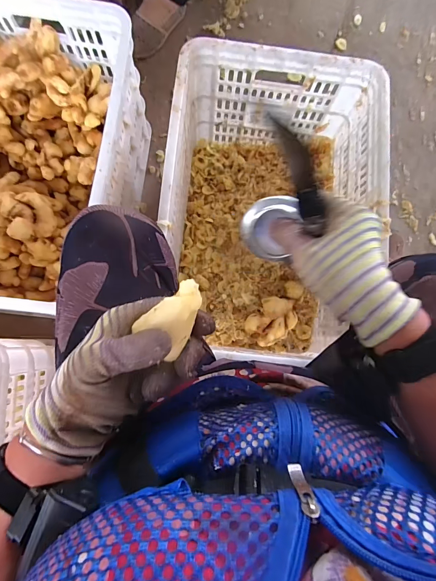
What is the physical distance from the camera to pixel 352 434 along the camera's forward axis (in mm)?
256

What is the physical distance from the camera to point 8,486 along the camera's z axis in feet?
0.776

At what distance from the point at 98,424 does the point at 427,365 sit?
0.256 metres

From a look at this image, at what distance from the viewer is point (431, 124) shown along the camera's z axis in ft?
2.771

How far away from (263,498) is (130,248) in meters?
0.249

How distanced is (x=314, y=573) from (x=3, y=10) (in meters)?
0.853

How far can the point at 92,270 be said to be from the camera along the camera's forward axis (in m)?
0.324

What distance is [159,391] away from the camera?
0.816ft

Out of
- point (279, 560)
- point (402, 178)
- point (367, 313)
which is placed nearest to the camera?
point (279, 560)

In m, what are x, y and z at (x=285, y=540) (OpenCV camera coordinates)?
(0.031, 0.116, 0.151)

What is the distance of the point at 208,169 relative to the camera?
0.768m

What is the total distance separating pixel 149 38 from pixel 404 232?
80.9cm

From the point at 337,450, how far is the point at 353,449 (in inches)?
0.57

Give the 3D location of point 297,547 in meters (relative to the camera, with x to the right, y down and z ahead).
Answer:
(0.035, 0.115, 0.146)

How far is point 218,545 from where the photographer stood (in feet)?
0.518

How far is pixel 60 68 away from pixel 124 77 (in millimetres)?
179

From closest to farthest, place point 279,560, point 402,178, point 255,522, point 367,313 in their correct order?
point 279,560, point 255,522, point 367,313, point 402,178

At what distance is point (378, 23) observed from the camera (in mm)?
877

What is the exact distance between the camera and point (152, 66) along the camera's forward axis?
33.86 inches

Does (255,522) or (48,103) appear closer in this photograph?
(255,522)

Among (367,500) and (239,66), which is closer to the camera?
(367,500)

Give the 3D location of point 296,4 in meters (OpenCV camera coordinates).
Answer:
(0.212, -0.776, 0.884)

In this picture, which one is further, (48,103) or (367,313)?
(48,103)
